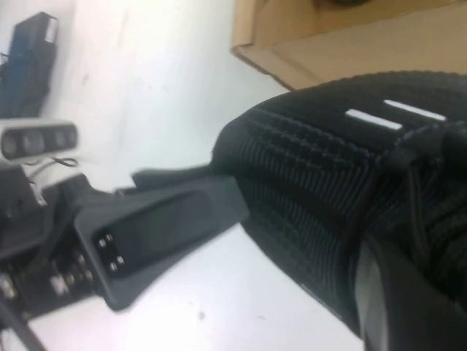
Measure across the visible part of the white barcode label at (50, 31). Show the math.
Actual span ≈ 4.4 cm
Opposite edges: (49, 41), (53, 18)
Span in the image = √((53 - 49)² + (41 - 18)²) = 23 px
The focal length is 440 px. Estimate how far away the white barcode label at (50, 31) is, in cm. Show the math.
Depth = focal length × actual span / span in the image = 440 × 4.4 / 23 = 84.2 cm
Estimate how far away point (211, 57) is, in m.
0.56
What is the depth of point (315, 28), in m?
0.46
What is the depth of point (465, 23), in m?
0.28
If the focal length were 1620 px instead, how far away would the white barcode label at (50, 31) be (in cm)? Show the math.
Depth = focal length × actual span / span in the image = 1620 × 4.4 / 23 = 309.9 cm
